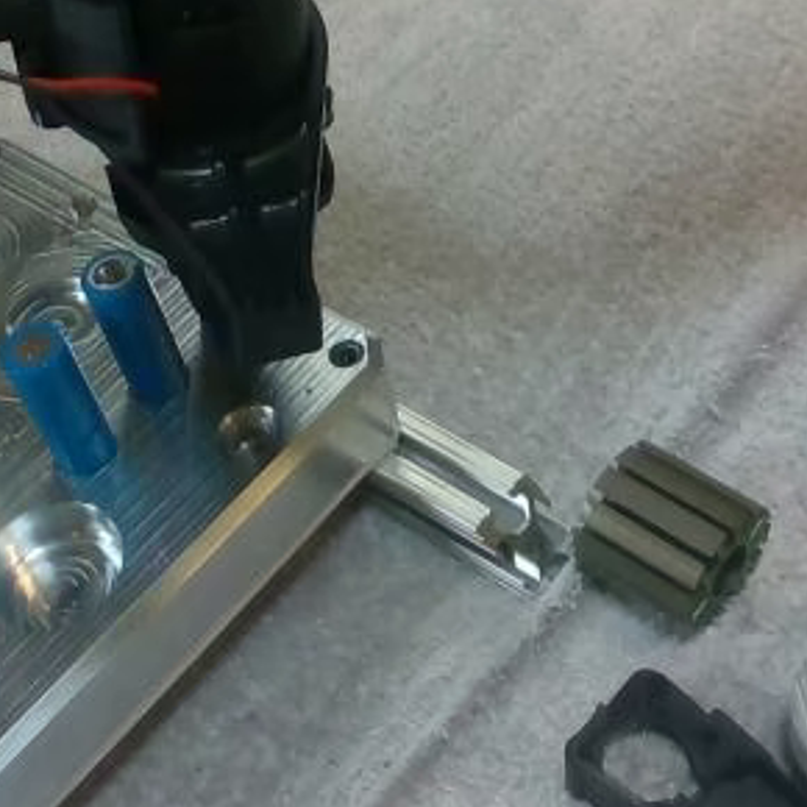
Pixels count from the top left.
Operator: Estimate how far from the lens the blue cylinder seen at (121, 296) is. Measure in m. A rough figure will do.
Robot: Approx. 0.44 m.
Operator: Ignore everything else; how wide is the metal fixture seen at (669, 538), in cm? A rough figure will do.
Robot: Approx. 4 cm.
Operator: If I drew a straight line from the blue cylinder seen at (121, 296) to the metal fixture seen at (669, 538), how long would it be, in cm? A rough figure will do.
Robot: Approx. 16 cm.
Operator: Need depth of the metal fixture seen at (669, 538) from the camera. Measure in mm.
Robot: Approx. 448 mm.
